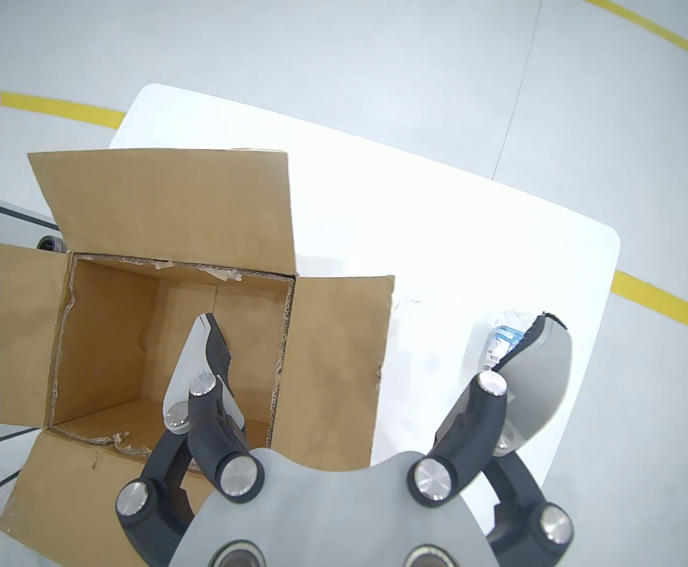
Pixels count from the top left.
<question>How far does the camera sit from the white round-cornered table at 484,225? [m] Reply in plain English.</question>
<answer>The distance from the camera to the white round-cornered table at 484,225 is 0.434 meters.</answer>
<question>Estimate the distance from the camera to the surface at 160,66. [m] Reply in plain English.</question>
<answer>By my estimate, the surface at 160,66 is 1.273 meters from the camera.</answer>
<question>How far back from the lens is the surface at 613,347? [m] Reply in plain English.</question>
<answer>The surface at 613,347 appears at a camera distance of 0.910 meters.</answer>
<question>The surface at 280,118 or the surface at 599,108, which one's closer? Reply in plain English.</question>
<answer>Measured from the camera, the closer of the surface at 599,108 and the surface at 280,118 is the surface at 280,118.</answer>
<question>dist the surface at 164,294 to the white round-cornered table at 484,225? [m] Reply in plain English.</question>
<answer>The estimated distance from the white round-cornered table at 484,225 to the surface at 164,294 is 0.571 meters.</answer>
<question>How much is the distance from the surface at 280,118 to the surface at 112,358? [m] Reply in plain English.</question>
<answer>The estimated distance from the surface at 112,358 to the surface at 280,118 is 0.511 meters.</answer>
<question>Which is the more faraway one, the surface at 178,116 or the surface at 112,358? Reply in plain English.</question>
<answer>Of the surface at 178,116 and the surface at 112,358, the more distant from the viewpoint is the surface at 178,116.</answer>
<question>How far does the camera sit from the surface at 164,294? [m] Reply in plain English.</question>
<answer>The surface at 164,294 has a depth from the camera of 0.452 meters.</answer>
